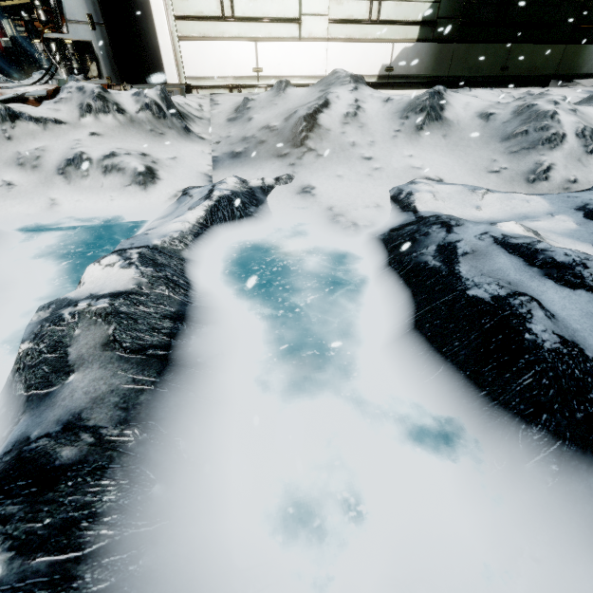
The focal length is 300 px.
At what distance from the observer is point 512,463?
1457mm

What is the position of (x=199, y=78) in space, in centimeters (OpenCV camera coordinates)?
(-243, -546, 765)

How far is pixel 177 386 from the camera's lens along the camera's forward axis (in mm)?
1730

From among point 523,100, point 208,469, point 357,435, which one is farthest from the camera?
point 523,100

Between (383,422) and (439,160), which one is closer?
(383,422)

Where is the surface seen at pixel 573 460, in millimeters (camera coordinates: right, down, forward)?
(1259, 748, 1377)

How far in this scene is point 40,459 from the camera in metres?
1.28

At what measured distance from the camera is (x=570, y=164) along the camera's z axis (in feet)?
14.6

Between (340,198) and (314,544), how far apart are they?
3611 mm

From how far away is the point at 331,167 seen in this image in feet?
14.9

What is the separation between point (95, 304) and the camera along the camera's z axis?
1953mm

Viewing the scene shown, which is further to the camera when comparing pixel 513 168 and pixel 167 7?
pixel 167 7

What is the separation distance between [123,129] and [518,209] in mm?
5850

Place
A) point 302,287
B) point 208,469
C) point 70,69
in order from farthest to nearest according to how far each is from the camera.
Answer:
point 70,69 > point 302,287 > point 208,469

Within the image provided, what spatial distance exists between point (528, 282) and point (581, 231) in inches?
65.1

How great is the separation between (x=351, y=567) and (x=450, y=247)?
2.21 metres

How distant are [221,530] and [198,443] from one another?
40 cm

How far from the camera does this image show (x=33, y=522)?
1.10 m

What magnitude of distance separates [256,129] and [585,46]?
10.9 meters

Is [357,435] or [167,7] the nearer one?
[357,435]

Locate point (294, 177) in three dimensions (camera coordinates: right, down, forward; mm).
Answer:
(-30, -1725, 4441)

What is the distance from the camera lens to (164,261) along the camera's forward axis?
2.52m

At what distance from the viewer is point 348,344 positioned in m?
2.32
